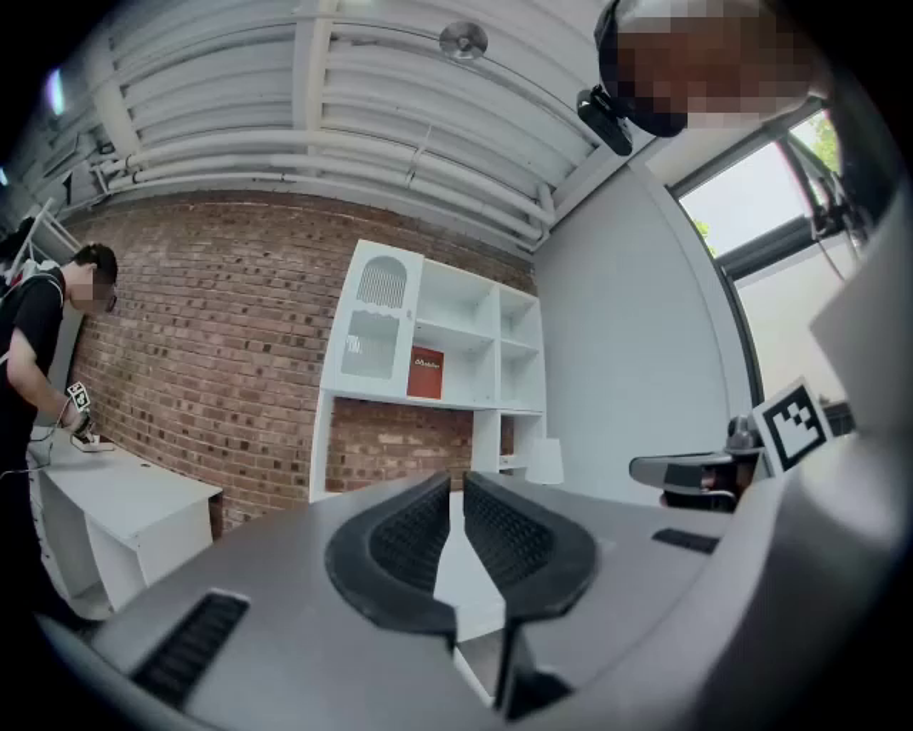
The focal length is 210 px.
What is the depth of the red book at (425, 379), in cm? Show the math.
True span: about 23.5 cm
Endpoints: (423, 397), (430, 349)
Apparent span = sqrt((430 - 423)^2 + (397 - 349)^2) = 49 px
Depth = focal length * true span / apparent span = 210 * 23.5 / 49 = 100.7 cm
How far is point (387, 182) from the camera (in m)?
1.084
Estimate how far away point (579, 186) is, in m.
1.181
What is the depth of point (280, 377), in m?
0.867
